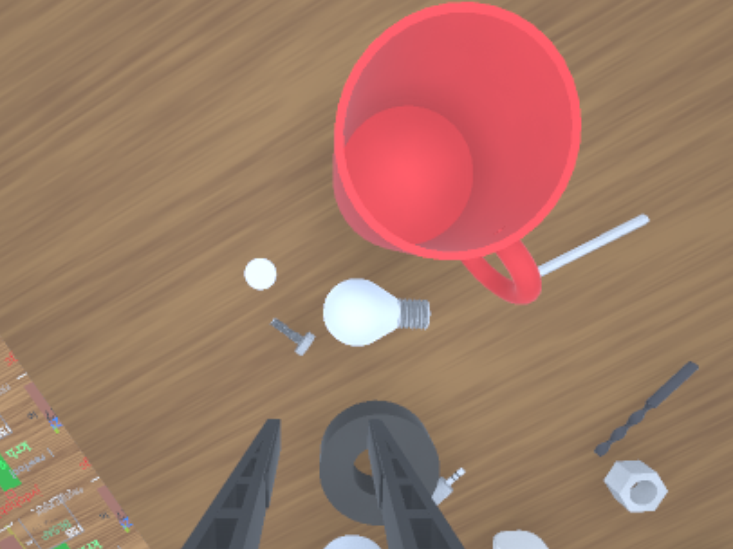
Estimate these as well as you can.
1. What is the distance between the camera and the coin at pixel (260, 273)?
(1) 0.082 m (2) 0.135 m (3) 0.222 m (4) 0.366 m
3
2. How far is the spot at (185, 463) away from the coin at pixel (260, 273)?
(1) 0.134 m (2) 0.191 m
1
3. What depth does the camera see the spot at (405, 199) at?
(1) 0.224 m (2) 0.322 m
1
